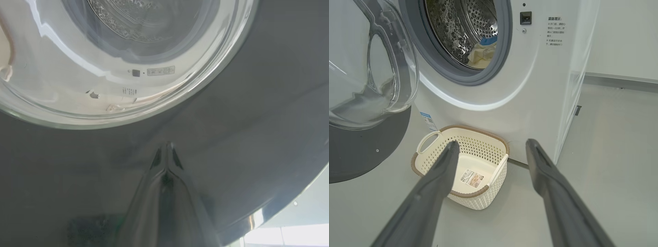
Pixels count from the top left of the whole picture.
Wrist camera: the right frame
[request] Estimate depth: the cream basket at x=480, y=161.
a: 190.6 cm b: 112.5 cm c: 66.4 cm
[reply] c
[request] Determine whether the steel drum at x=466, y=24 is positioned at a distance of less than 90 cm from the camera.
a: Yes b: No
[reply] a
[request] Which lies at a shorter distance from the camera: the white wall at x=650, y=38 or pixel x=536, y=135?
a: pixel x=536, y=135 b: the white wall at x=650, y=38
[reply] a
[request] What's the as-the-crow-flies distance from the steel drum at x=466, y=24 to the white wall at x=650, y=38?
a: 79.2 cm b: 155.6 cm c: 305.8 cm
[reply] a
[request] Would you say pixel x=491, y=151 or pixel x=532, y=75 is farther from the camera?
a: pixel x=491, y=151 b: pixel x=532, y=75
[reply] a
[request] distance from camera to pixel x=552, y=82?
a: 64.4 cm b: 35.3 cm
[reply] b
